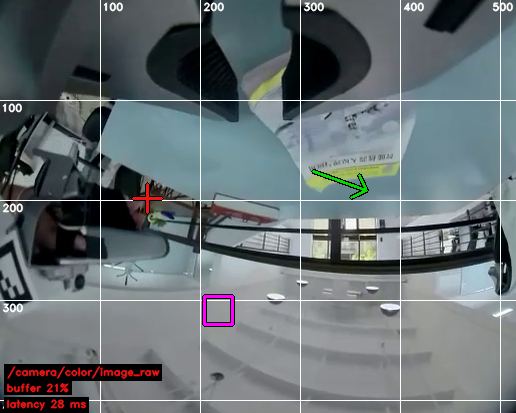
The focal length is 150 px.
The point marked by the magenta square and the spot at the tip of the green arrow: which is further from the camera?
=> the point marked by the magenta square
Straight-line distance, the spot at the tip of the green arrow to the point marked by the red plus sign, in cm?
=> roughly 133.8 centimeters
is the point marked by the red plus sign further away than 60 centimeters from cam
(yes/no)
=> yes
